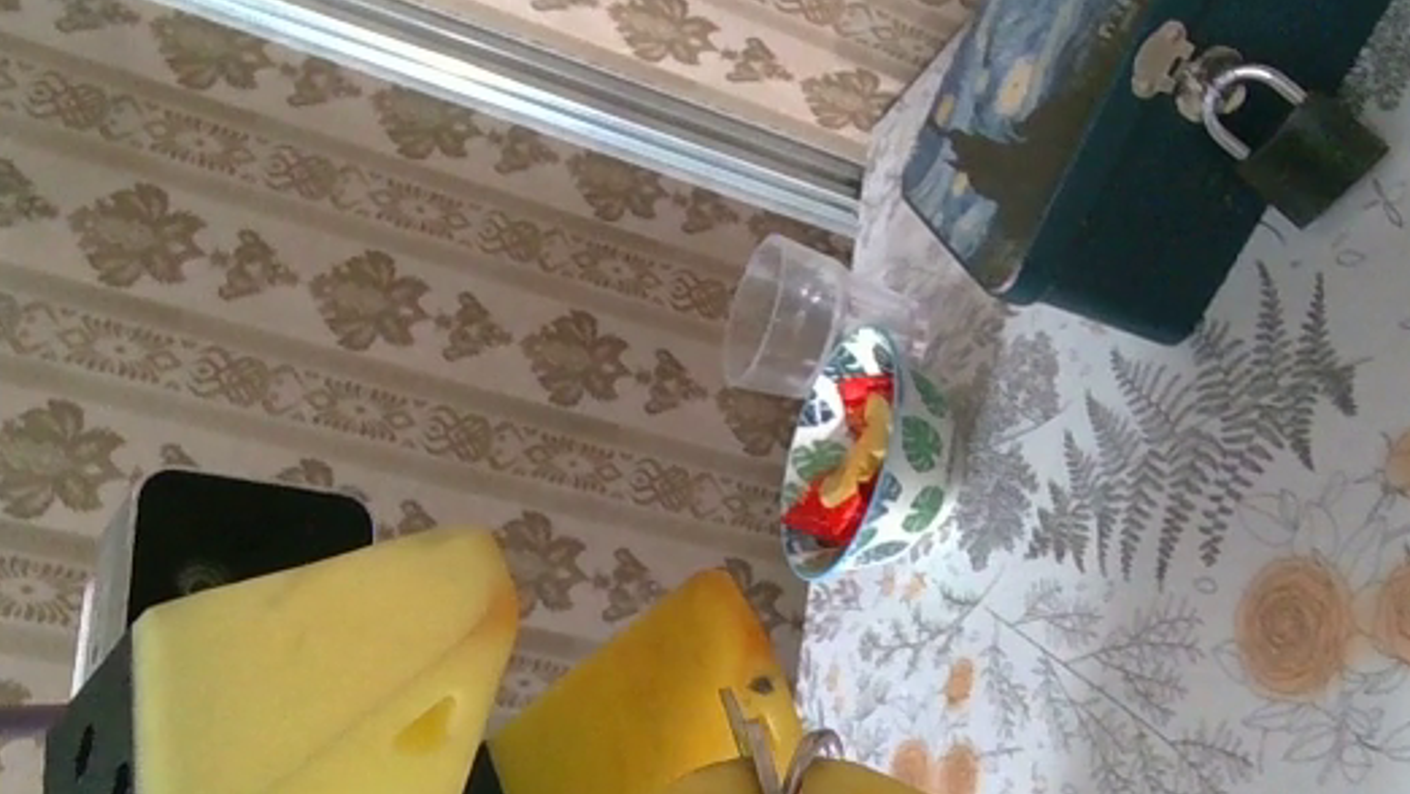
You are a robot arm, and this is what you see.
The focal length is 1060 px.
Query: To reach the padlock seen at (1319, 149), which is stationary, would the bowl seen at (911, 487) move closer to the camera or farther from the camera?
Result: closer
Query: Toward the bowl seen at (911, 487): must the padlock seen at (1319, 149) shift left or right in the frame?
Result: left
Query: As the frame is displayed, does the bowl seen at (911, 487) sit down or up from the padlock seen at (1319, 149)?
Result: down
